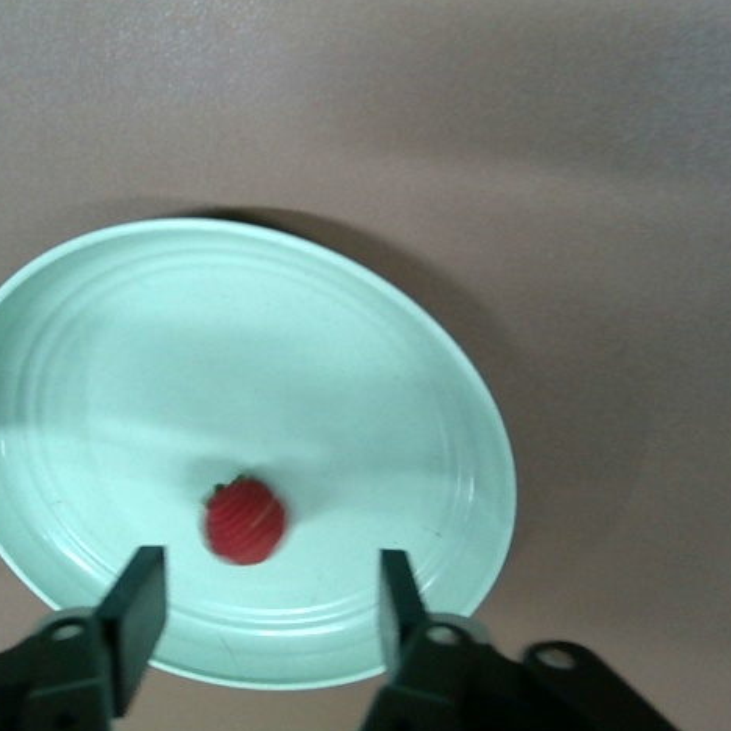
I'm about to grab the red strawberry. How wide is it? A rough figure will do. Reply in plain English.
The real width of the red strawberry is roughly 0.03 m.

Tell me the distance from the viewpoint to the pale mint-green plate. A rough figure will do. Reply in plain English.
The depth of the pale mint-green plate is 0.21 m.

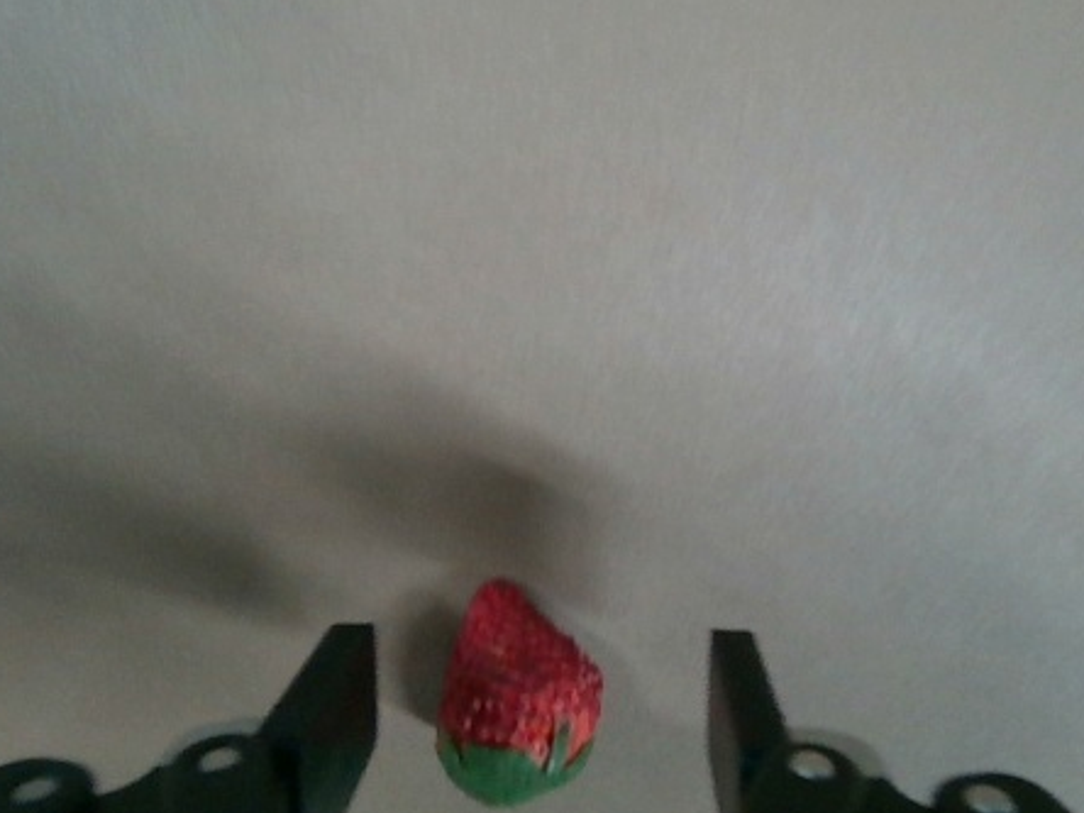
I'm about to grab the small red strawberry. How wide is it? A rough figure will do. Reply in plain English.
The real width of the small red strawberry is roughly 0.03 m.

Tell me the distance from the viewpoint to the small red strawberry. A rough figure will do. Reply in plain English.
The depth of the small red strawberry is 0.17 m.

